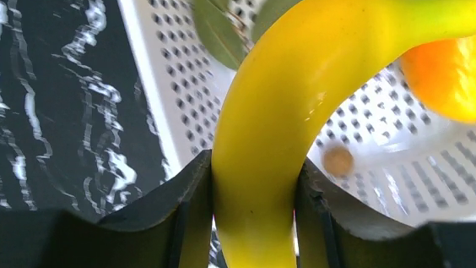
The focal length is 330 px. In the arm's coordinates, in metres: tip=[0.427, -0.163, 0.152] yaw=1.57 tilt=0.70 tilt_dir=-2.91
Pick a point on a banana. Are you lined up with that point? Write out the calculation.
Banana: at (344, 33)
Going straight down, the gripper lands at: (256, 161)
Offset right in the image ≈ 0.034 m
Offset up in the image ≈ 0.054 m
Image right, in the arm's axes = (cos(yaw), sin(yaw)) = (cos(1.57), sin(1.57)) = (0.001, 1.000)
Image up, in the arm's axes = (-sin(yaw), cos(yaw)) = (-1.000, 0.001)
Move = offset right × image right + offset up × image up = 0.034 × (0.001, 1.000) + 0.054 × (-1.000, 0.001) = (-0.054, 0.034) m
New position = tip + move = (0.427, -0.163) + (-0.054, 0.034) = (0.373, -0.129) m
Length of the move = √((-0.054)² + 0.034²) = 0.064 m
Lined up (within 0.02 m)? 0.064 ≥ 0.02, so no
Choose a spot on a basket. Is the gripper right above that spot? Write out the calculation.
Basket: at (426, 166)
Going straight down, the gripper lands at: (256, 161)
Offset right in the image ≈ 0.102 m
Offset up in the image ≈ -0.027 m
Image right, in the arm's axes = (cos(yaw), sin(yaw)) = (cos(1.57), sin(1.57)) = (0.001, 1.000)
Image up, in the arm's axes = (-sin(yaw), cos(yaw)) = (-1.000, 0.001)
Move = offset right × image right + offset up × image up = 0.102 × (0.001, 1.000) + (-0.027) × (-1.000, 0.001) = (0.027, 0.102) m
New position = tip + move = (0.427, -0.163) + (0.027, 0.102) = (0.454, -0.061) m
Length of the move = √(0.027² + 0.102²) = 0.106 m
Lined up (within 0.02 m)? 0.106 ≥ 0.02, so no
